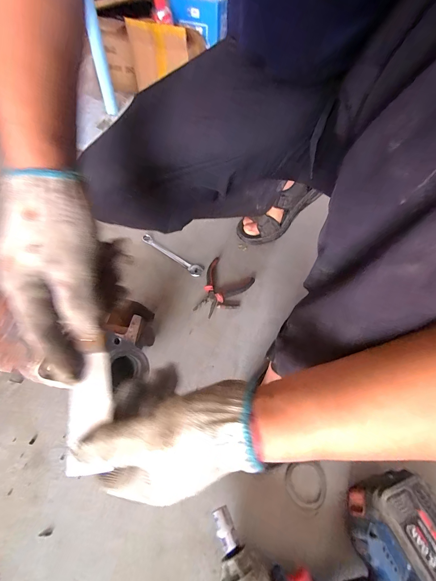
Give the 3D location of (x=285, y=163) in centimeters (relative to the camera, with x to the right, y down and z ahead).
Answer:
(9.7, -18.3, 37.9)

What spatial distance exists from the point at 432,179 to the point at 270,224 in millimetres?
511

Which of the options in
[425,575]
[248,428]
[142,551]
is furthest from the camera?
[142,551]

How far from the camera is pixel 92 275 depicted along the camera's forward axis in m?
0.203

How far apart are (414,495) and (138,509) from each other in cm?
33.9

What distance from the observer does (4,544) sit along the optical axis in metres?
0.320

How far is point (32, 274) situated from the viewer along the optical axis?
0.191 metres

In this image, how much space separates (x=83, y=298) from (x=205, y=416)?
12.5 cm

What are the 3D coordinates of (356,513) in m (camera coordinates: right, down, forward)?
(0.171, 0.275, 0.324)

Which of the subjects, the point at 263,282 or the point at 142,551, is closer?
the point at 142,551

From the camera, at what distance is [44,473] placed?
14.31 inches

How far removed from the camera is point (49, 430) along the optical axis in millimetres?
393

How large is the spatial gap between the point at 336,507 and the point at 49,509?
1.239ft

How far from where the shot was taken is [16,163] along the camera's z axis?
19.2cm

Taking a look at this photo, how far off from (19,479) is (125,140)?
0.494 metres

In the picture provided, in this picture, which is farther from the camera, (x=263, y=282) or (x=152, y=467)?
(x=263, y=282)

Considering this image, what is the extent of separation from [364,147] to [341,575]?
0.450 metres

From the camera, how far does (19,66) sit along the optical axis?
191mm

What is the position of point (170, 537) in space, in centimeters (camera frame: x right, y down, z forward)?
(-6.0, 31.1, 33.2)

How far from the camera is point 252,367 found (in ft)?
1.530

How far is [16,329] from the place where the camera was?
1.242ft

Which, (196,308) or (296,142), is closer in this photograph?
(296,142)

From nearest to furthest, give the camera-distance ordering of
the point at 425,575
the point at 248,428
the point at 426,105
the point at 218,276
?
the point at 426,105 < the point at 248,428 < the point at 425,575 < the point at 218,276
